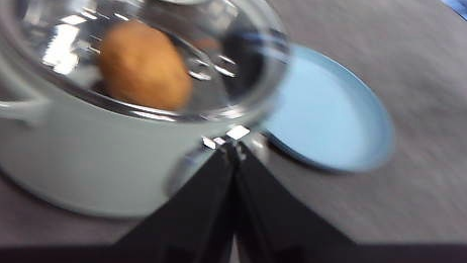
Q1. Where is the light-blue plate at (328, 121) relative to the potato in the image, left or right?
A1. Right

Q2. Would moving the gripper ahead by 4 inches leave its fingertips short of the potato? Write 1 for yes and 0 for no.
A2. 1

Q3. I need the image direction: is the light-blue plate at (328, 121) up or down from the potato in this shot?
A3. Down

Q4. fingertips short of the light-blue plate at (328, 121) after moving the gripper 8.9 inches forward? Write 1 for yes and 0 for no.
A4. 1

